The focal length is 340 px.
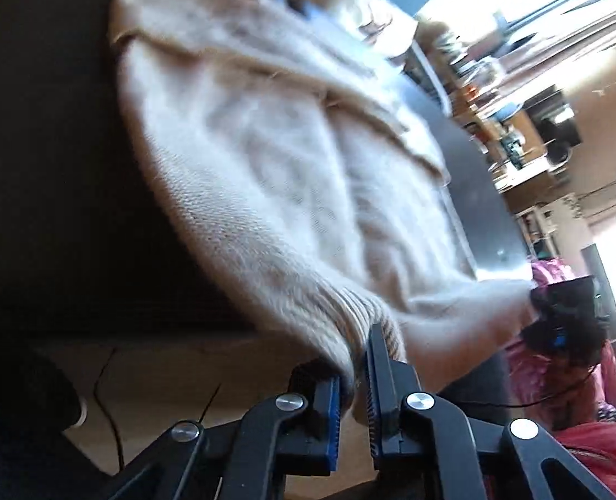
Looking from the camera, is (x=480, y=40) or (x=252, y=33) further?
(x=480, y=40)

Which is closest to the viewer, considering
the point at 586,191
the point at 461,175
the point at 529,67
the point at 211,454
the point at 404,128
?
the point at 211,454

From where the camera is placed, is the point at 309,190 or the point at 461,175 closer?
the point at 309,190

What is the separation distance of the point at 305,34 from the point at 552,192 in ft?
10.42

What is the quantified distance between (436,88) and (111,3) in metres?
1.08

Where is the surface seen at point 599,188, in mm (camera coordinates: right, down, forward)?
(2664, -587, 2264)

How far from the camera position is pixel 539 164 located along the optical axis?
6.597 ft

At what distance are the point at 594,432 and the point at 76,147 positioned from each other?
55.7 cm

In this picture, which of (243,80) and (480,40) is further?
(480,40)

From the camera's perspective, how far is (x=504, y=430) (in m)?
0.06

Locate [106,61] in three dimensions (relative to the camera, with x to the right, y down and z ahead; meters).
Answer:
(-0.144, -0.128, 0.180)

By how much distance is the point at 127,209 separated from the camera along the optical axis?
0.551 feet

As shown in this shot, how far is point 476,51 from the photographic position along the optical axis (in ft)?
5.04

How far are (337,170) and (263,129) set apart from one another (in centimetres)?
8.1

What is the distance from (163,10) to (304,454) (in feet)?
1.00

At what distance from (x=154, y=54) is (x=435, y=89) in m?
1.07

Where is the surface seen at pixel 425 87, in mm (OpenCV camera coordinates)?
(404, -580, 1060)

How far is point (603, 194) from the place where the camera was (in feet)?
7.35

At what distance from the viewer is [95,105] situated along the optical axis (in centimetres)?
16.8

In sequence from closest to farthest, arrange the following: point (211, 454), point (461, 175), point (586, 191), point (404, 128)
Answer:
point (211, 454), point (404, 128), point (461, 175), point (586, 191)

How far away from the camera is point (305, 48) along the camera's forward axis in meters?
0.33

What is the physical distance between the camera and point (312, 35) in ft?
1.17

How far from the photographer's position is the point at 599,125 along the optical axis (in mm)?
2175
